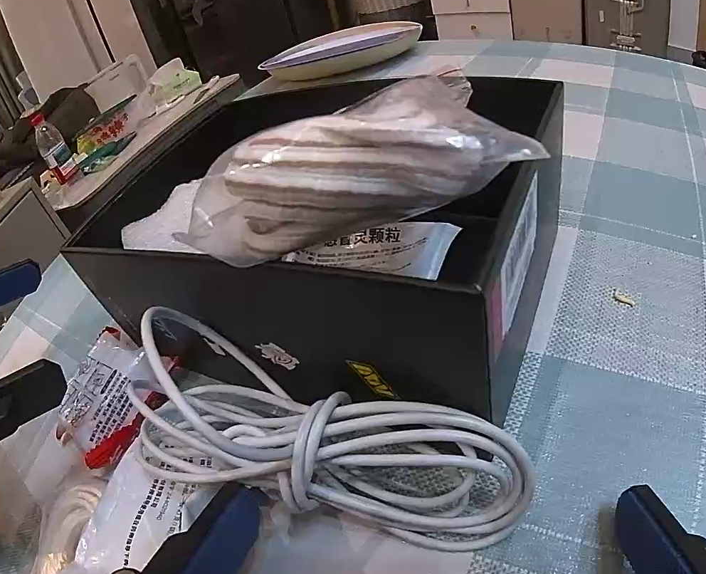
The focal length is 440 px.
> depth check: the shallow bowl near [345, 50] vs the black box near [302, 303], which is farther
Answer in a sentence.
From the camera's viewpoint, the farther of the shallow bowl near [345, 50] and the black box near [302, 303] is the shallow bowl.
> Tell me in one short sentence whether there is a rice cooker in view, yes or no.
No, there is no rice cooker in view.
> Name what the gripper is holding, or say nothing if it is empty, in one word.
Nothing
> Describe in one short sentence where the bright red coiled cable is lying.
The coiled cable is white rather than red, and it lies in front of the open box.
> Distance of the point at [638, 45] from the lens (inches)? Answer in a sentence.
The image puts the point at [638, 45] at a depth of 50.8 inches.
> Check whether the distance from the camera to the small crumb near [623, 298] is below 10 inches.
Yes
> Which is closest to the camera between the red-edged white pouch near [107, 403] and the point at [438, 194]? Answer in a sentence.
Measured from the camera, the closer of the red-edged white pouch near [107, 403] and the point at [438, 194] is the point at [438, 194].
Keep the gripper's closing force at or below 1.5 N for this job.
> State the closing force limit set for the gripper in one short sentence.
The closing force limit is 1.5 N.
